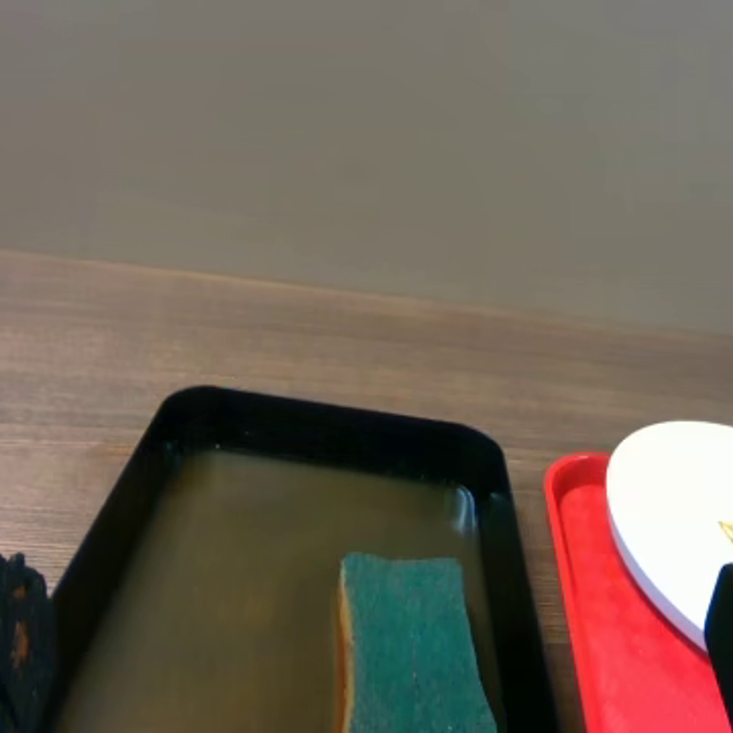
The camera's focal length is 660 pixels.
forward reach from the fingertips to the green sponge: 9.4 centimeters
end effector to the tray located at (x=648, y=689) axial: 12.6 centimeters
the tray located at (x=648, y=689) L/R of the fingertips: Right
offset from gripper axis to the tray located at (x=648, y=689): Right by 11.7 centimeters, down by 18.1 centimeters
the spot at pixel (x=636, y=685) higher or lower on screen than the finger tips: Lower
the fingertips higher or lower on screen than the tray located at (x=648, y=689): Higher
